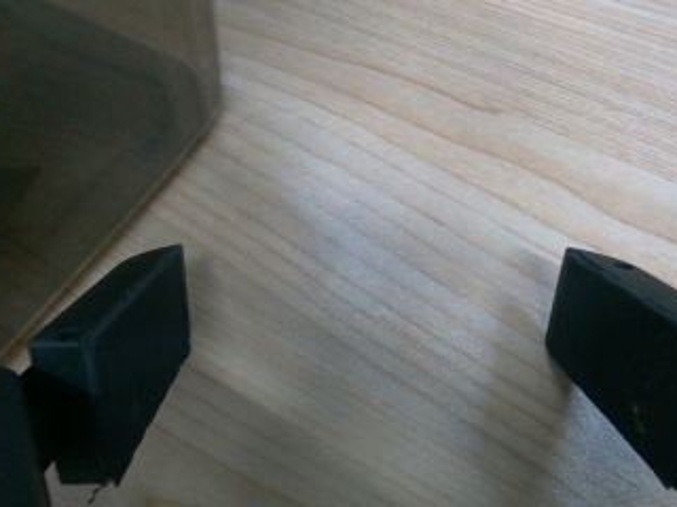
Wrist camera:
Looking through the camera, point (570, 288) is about 8cm away.
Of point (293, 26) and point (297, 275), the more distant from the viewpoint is point (293, 26).
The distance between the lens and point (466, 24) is 15cm.
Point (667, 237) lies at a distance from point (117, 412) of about 13cm.
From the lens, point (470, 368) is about 10cm away.
